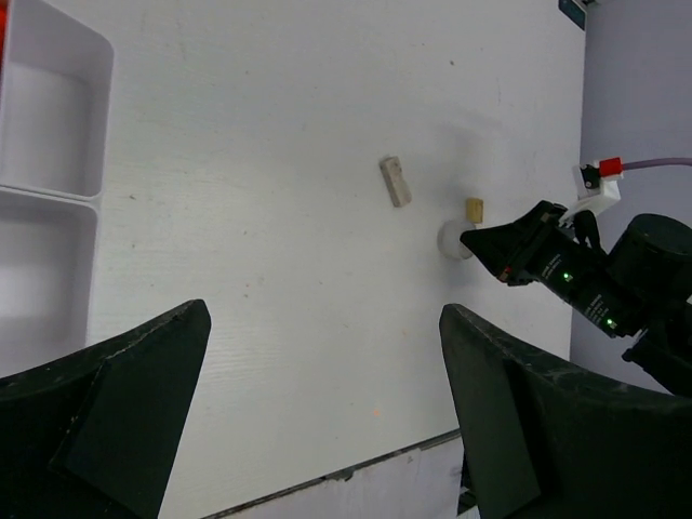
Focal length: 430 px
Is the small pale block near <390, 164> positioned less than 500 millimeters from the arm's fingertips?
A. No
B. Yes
B. Yes
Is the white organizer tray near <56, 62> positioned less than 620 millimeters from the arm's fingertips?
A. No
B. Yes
B. Yes
